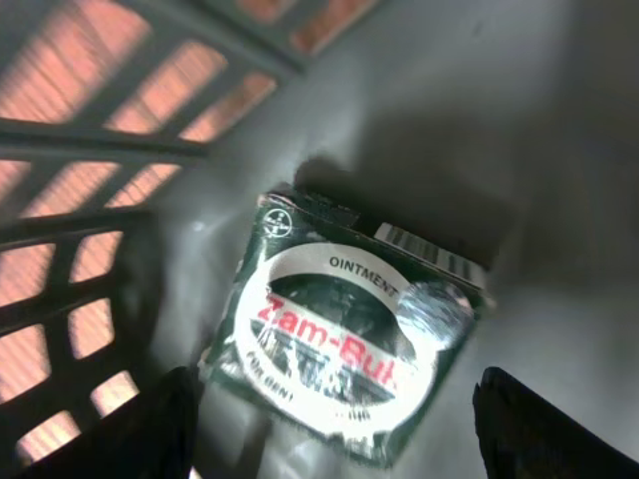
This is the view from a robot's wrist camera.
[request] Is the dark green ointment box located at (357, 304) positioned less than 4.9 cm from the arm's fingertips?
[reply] Yes.
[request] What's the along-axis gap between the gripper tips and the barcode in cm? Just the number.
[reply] 3.2
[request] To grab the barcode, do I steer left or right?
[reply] right
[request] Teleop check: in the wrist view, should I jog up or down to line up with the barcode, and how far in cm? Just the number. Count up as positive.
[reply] 1.6
